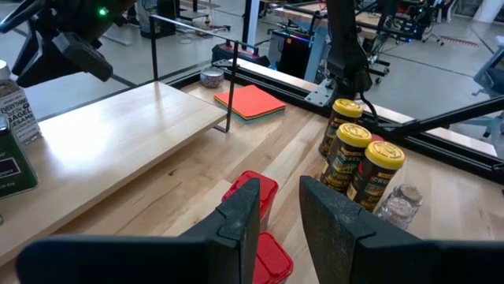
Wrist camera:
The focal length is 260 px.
Along the gripper's pointing direction, would the green-lidded jar seen at <18, 177> lie beyond a 7cm advance? Answer in JSON. -> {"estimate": true}
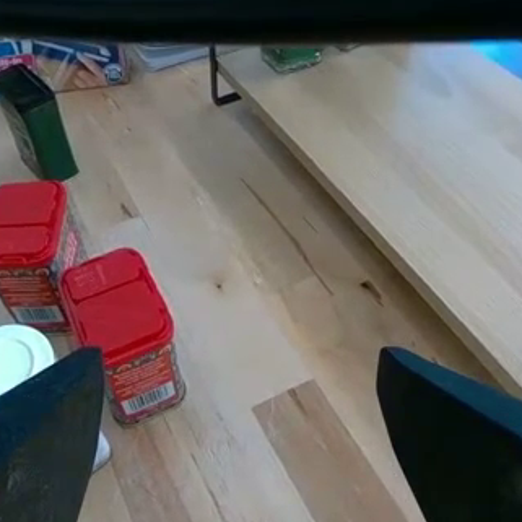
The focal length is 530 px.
Along the gripper's pointing direction, would the white-lidded jar seen at <8, 355> lie beyond a 5cm advance? Answer in JSON. -> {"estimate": true}
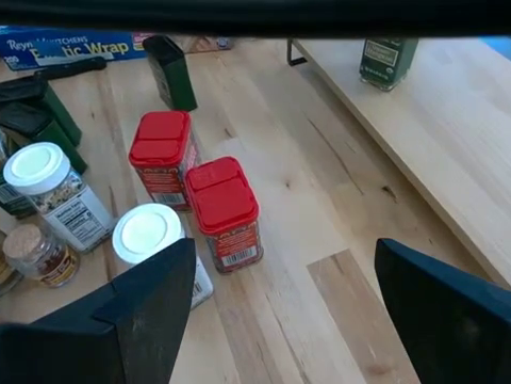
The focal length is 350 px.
Along the gripper's pointing direction, would the red-lidded jar seen at <223, 198> lie beyond a 7cm advance? Answer in JSON. -> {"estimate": true}
